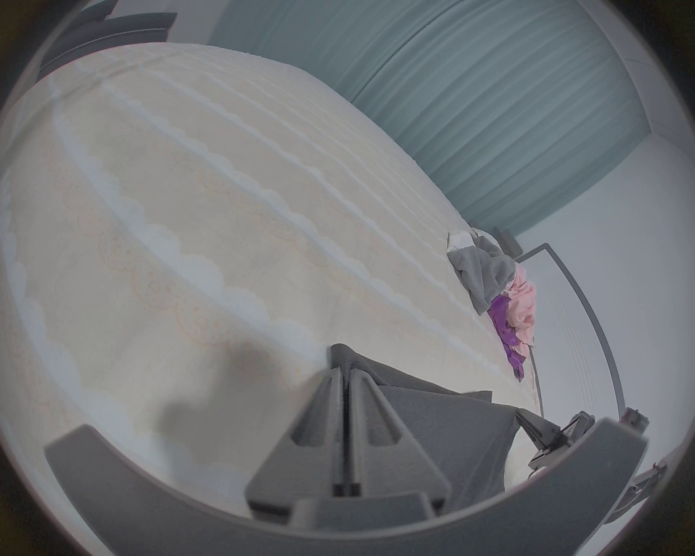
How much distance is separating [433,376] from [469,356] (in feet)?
0.37

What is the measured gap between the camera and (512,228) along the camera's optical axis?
129.1cm

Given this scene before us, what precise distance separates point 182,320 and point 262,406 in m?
0.05

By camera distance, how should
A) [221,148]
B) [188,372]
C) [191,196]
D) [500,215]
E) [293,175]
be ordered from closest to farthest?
[188,372] → [191,196] → [221,148] → [293,175] → [500,215]

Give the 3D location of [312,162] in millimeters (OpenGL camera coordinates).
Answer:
(-39, 132, -192)

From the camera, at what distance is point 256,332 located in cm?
8.4

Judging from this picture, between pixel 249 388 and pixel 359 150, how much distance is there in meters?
0.41

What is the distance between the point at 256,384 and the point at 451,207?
45.55 inches

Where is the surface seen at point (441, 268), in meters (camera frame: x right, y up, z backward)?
(0.155, 0.016, -0.288)

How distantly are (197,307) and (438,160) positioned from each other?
5.150ft

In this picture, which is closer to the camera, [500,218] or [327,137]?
[327,137]

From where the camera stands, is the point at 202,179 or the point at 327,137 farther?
the point at 327,137

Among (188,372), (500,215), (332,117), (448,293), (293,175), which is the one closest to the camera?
(188,372)

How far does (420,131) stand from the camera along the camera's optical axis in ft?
3.44

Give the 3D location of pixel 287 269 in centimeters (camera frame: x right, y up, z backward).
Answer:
(-3.6, 0.5, -11.2)

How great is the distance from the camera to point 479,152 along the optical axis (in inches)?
39.38

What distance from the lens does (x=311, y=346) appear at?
0.322 feet

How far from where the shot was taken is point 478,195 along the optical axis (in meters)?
1.22

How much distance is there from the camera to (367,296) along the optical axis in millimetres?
145

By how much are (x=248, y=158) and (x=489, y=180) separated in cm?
164.5

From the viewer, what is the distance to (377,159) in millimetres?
378

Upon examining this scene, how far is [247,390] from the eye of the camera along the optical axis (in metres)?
0.07

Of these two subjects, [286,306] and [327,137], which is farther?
[327,137]
